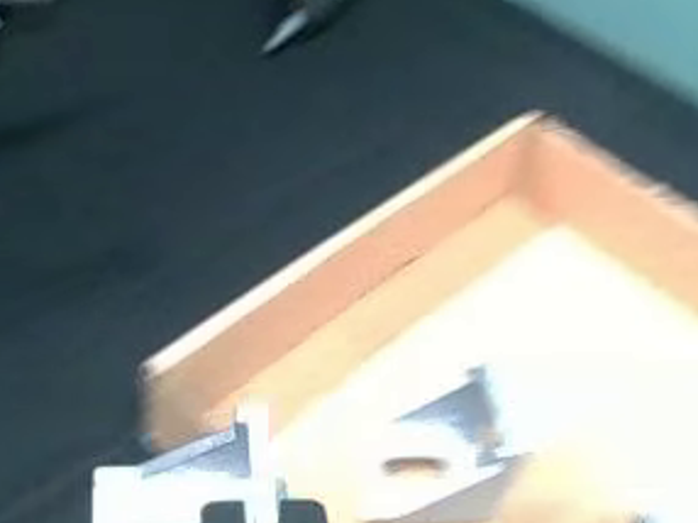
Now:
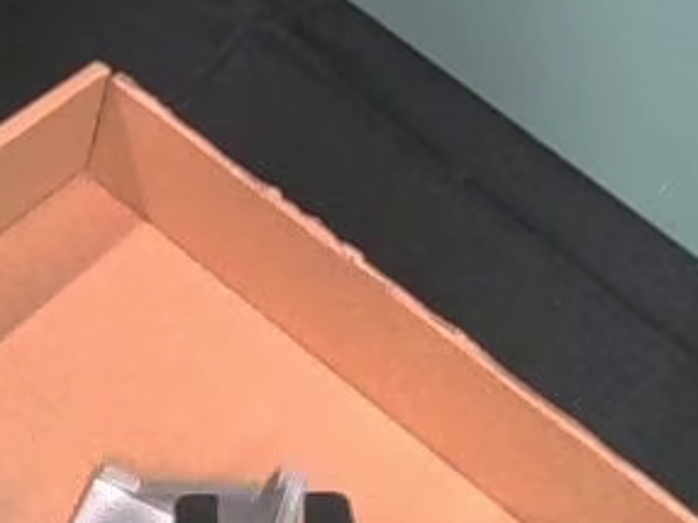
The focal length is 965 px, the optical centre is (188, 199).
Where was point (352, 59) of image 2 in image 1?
[693, 130]
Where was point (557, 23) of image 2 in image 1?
out of view
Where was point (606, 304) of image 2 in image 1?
out of view
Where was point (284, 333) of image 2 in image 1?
[662, 297]
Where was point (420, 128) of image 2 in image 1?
out of view
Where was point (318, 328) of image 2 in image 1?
[689, 289]
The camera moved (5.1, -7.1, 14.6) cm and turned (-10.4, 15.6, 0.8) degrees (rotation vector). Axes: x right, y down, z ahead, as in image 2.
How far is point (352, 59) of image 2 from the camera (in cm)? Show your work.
Match in image 1: (693, 130)
Lens distortion: small
With the camera's turn undone = (693, 130) rotated by (10.4, -15.6, -0.8) degrees = (400, -41)
Disparity in y = -41 - 59 = -100 px
Pixels from centre = -41 - 199 = -240 px
Depth = (focal length · move down - pixels from centre · move ahead) / disparity = (965 · (-7.1) - (-240) · 14.6) / (-100) = (-6851.5 - (-3504)) / (-100) = -3347.5 / (-100) = 33.5 cm
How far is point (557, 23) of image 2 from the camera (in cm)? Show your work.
Match in image 1: out of view, so can't triangulate
Depth ≈ 60.6 cm
